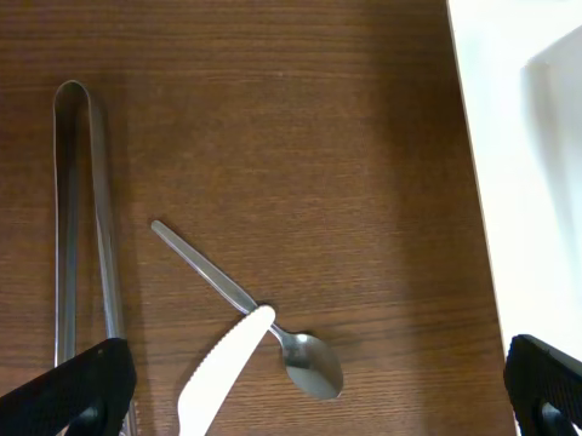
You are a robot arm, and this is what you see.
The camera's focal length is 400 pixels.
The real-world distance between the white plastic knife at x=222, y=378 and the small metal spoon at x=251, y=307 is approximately 4 centimeters.
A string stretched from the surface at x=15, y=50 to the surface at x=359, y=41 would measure 21 centimeters.
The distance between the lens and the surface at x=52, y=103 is 24 centimeters.
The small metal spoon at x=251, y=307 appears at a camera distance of 23 centimeters.
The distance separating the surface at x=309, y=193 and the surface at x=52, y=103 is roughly 16 centimeters.
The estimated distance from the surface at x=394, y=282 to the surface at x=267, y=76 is 15 centimeters.
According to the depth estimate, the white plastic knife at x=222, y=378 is 22 centimeters from the camera.
